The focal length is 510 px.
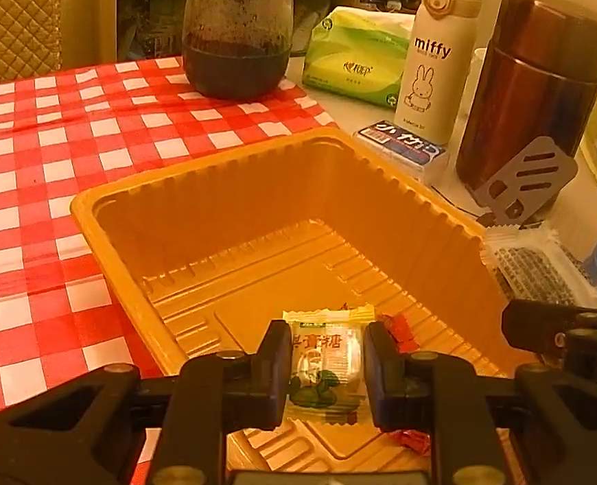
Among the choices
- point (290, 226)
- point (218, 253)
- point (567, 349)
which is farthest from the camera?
point (290, 226)

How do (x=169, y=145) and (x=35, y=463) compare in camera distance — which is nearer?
(x=35, y=463)

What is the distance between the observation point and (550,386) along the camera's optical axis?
0.08 m

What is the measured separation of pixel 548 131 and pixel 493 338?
209mm

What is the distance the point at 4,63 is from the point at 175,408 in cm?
119.5

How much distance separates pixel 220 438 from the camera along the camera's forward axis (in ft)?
0.24

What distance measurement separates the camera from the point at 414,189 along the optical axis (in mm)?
341

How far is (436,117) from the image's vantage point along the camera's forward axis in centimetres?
50.8

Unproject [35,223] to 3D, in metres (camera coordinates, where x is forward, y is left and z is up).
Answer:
(0.362, 0.205, 0.012)

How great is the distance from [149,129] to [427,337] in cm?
33.2

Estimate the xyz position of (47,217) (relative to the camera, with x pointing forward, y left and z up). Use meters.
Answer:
(0.369, 0.198, 0.017)

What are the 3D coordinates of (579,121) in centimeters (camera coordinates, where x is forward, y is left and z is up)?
(40.0, -25.1, 10.6)

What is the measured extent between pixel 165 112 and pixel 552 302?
1.454 feet

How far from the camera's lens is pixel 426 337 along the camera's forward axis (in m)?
0.32

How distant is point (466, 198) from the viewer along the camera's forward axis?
0.47 meters

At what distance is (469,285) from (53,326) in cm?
26.4

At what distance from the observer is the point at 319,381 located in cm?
13.3

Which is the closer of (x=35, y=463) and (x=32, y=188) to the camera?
(x=35, y=463)

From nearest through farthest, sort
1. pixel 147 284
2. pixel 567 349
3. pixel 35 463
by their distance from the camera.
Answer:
1. pixel 35 463
2. pixel 567 349
3. pixel 147 284

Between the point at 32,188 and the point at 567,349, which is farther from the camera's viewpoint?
the point at 32,188

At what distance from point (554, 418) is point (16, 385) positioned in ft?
0.92

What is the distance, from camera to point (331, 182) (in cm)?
39.1

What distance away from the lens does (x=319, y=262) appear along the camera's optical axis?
368 millimetres
